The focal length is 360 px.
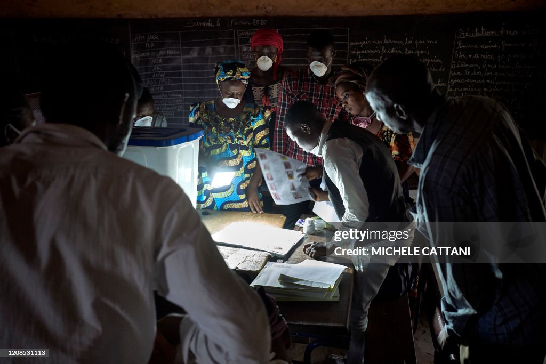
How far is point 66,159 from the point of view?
0.62 m

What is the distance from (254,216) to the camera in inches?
87.4

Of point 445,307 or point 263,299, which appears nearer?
point 263,299

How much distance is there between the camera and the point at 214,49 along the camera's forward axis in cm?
407

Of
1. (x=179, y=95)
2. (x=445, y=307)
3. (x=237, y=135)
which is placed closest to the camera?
(x=445, y=307)

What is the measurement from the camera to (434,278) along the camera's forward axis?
6.95ft

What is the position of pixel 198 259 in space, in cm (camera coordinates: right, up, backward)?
(-13, -13, -62)

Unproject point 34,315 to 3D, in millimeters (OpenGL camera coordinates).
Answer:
(-406, -228, -611)

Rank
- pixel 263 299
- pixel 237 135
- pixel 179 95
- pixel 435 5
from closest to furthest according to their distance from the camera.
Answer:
1. pixel 263 299
2. pixel 237 135
3. pixel 435 5
4. pixel 179 95

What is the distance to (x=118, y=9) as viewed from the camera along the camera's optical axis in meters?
4.21

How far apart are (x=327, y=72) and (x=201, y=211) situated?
1.62 metres

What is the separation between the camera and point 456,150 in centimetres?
110

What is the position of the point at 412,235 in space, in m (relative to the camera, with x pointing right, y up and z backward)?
(0.80, -0.31, -2.06)

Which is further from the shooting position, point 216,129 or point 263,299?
point 216,129

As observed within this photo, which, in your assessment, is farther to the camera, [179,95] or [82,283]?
[179,95]

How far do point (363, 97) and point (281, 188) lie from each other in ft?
2.94

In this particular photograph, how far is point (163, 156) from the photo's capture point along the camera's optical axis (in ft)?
4.81

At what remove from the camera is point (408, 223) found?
1964 millimetres

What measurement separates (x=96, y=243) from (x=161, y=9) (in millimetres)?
4198

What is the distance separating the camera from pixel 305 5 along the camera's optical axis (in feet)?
12.4

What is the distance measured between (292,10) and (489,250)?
3.40m

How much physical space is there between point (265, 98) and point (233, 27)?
4.09ft

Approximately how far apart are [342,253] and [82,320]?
3.96 ft
